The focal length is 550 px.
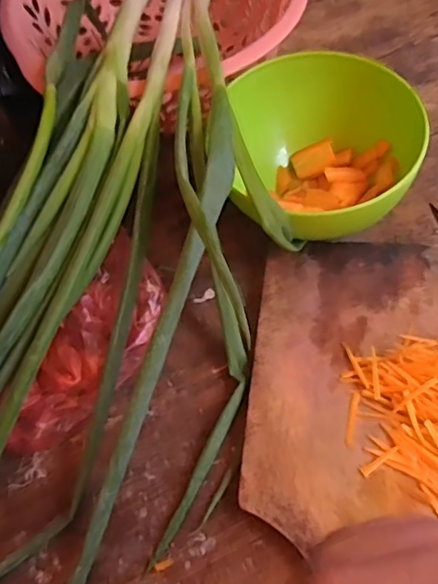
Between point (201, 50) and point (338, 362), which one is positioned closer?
point (338, 362)

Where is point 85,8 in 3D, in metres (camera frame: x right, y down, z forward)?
(-0.100, -0.220, 0.456)

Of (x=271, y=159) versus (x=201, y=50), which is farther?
(x=271, y=159)

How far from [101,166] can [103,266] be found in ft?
0.209

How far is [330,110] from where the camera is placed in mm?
425

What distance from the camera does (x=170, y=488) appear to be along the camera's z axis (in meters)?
0.344

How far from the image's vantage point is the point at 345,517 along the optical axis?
0.302 m

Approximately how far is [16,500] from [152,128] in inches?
9.97

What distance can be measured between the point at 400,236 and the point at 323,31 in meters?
0.259

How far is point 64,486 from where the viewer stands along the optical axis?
354 millimetres

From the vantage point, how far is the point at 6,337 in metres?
0.340

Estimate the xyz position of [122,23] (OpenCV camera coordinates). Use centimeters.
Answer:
(-6.5, -19.1, 41.4)

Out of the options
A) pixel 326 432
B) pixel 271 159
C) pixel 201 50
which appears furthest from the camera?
pixel 271 159

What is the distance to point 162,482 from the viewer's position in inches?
13.63

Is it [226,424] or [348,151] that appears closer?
[226,424]

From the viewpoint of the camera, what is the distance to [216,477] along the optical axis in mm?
339

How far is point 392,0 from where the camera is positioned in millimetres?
556

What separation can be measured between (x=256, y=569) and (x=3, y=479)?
0.171 meters

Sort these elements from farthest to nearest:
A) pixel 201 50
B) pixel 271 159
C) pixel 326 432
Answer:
1. pixel 271 159
2. pixel 201 50
3. pixel 326 432

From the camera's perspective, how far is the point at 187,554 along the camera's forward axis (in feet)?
1.054

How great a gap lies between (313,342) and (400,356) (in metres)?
0.059

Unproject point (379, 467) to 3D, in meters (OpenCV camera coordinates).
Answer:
(0.096, 0.105, 0.312)
